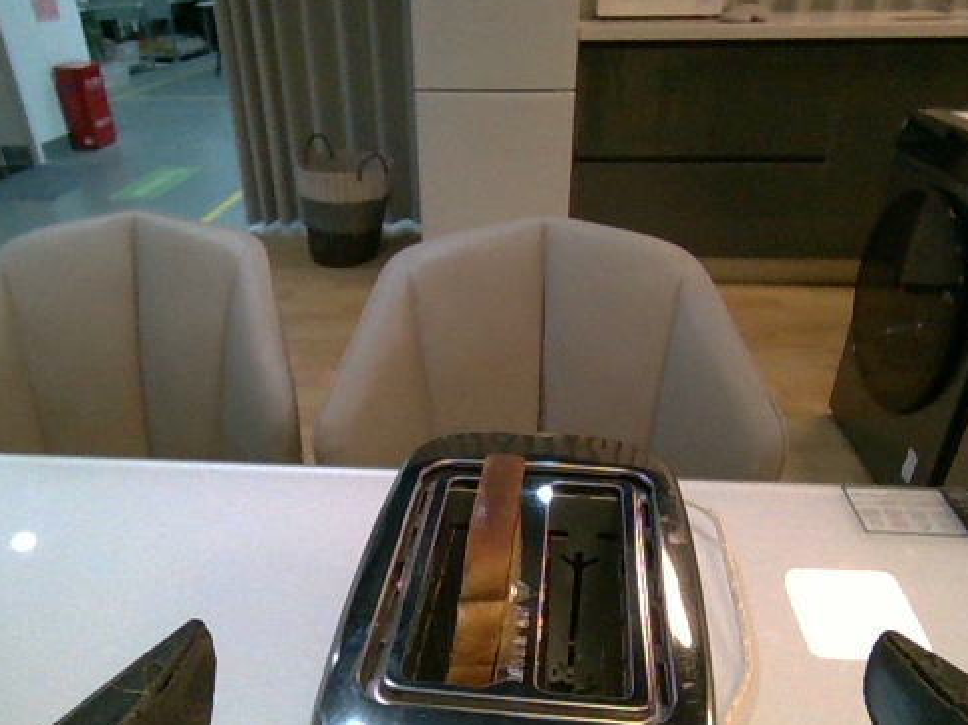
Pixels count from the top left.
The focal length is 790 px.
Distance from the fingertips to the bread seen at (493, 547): 22.7 centimeters.
